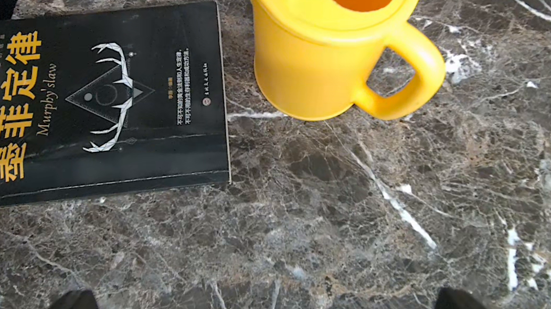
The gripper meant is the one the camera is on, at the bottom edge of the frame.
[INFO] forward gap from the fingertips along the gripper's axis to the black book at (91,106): 0.183 m
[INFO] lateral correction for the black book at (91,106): left
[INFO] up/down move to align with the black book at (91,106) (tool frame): down: 0.037 m
